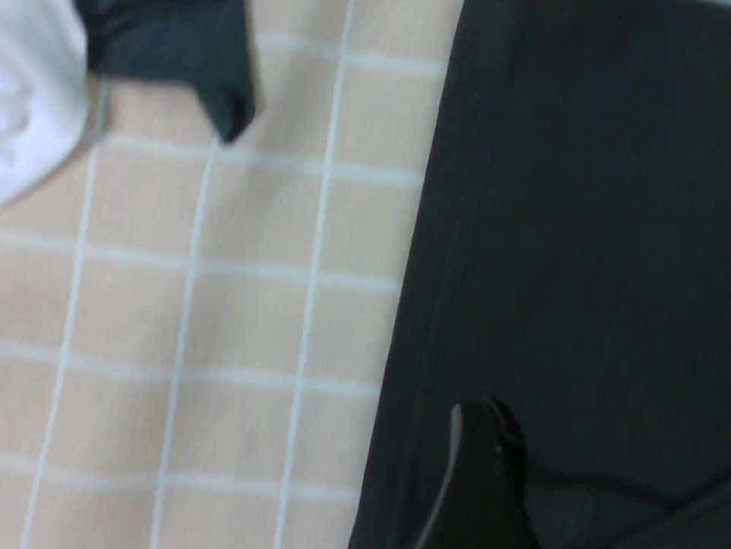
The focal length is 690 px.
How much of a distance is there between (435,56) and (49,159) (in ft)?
0.483

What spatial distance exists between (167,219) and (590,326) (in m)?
0.164

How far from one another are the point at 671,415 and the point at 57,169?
24.8 centimetres

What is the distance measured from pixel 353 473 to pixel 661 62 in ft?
0.636

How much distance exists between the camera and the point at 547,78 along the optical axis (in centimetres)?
25.9

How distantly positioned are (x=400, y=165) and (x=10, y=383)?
6.65 inches

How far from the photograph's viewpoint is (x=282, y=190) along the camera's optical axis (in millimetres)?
262

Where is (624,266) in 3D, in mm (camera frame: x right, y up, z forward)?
(97, 3, 257)

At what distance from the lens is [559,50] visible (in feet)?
0.846

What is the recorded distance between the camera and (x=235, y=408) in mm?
265

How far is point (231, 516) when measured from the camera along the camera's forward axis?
26.7 centimetres

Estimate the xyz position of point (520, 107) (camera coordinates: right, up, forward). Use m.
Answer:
(0.059, 0.063, 0.260)

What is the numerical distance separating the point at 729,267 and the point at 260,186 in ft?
0.586

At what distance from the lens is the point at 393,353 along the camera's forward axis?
266 millimetres

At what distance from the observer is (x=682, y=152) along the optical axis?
10.11 inches

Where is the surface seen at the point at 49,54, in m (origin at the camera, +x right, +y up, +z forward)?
(-0.110, 0.076, 0.243)

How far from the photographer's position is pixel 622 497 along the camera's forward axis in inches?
10.32

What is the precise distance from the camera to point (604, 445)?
0.852ft
